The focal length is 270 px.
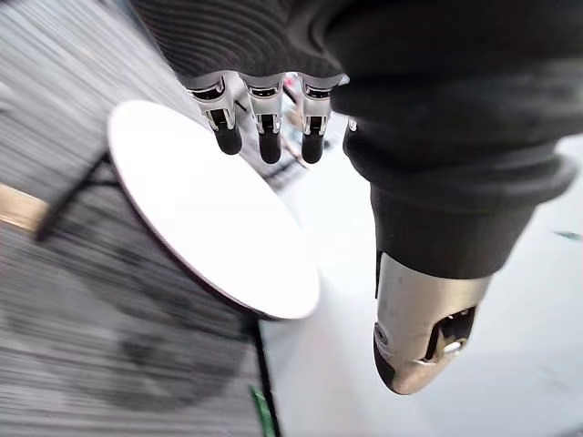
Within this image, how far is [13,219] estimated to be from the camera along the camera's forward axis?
0.650m

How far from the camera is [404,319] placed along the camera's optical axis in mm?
89

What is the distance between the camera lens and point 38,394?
53.8 centimetres

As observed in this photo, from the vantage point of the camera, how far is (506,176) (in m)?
0.057

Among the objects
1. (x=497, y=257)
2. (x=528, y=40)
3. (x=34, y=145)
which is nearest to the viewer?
(x=528, y=40)

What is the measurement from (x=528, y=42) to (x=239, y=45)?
7.2 cm

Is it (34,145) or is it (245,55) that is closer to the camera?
(245,55)

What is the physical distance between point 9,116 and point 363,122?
1172 mm

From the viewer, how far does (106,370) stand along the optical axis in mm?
647

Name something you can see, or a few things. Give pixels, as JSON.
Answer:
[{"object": "round white table", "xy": [209, 218]}]

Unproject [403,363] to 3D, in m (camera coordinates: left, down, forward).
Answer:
(-0.039, 0.051, 0.103)

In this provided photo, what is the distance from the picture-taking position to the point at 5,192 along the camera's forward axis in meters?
0.668

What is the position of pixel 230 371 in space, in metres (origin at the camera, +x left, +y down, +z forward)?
(0.220, 0.459, 0.874)

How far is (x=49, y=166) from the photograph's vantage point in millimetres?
798

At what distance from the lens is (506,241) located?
68mm

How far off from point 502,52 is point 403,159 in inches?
0.97

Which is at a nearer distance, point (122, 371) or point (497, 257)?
point (497, 257)
